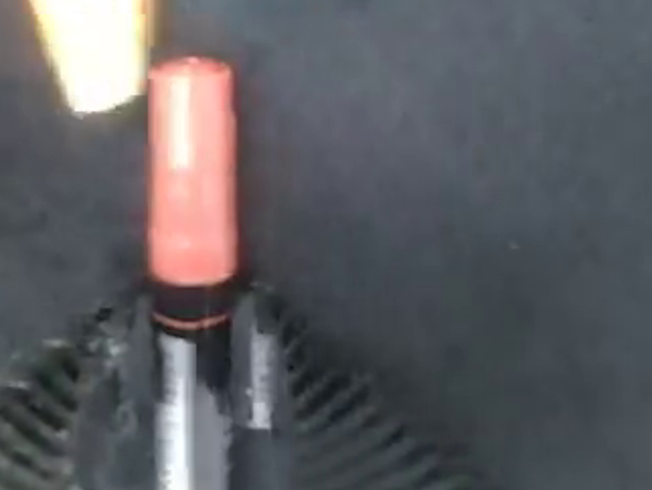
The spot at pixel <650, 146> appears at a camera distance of 4.9 in.
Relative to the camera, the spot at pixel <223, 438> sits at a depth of 4.7 in.
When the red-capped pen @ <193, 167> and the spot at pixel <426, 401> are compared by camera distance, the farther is the spot at pixel <426, 401>.
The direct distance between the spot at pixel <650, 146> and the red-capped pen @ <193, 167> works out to 2.4 in.
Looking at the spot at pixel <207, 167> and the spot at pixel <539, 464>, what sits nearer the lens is the spot at pixel <207, 167>.
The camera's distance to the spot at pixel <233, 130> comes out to 4.5 in.
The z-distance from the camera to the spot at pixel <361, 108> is 4.5 in.
